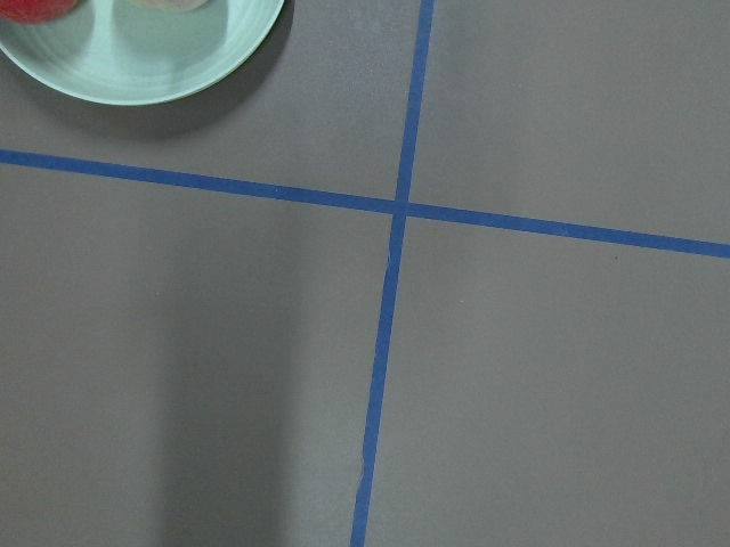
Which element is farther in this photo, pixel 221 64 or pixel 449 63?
pixel 449 63

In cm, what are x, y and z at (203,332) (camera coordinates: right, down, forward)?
(-11.6, 4.3, 38.5)

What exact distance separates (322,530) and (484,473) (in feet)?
0.41

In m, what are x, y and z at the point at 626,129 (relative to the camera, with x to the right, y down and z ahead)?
(0.201, -0.110, 0.402)

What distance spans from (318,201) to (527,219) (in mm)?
157

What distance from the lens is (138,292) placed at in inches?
15.14

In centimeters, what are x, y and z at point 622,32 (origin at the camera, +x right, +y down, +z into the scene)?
(19.9, -18.6, 40.6)

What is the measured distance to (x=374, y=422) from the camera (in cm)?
38.5

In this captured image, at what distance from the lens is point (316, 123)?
1.298 feet

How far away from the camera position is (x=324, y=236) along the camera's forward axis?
39.2 centimetres

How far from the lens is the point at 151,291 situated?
1.263 feet

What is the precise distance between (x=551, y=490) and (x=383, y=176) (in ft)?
0.86

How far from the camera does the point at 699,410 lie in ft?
1.29

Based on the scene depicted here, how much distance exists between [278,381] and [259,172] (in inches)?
6.08

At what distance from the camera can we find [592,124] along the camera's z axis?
40.1 cm

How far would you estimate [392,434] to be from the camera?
0.39 m

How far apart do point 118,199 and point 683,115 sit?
1.414 feet

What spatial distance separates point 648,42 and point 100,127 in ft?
1.38

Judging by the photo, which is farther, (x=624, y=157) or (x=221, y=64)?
(x=624, y=157)

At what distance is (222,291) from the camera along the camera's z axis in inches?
15.23
